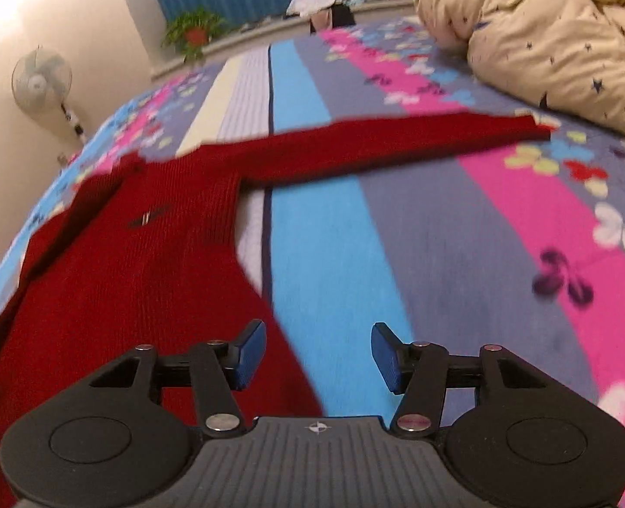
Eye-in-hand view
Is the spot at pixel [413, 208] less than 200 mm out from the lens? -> no
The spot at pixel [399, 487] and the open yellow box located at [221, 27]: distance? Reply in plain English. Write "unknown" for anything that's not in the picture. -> unknown
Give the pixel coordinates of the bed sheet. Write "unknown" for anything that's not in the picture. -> [474, 231]
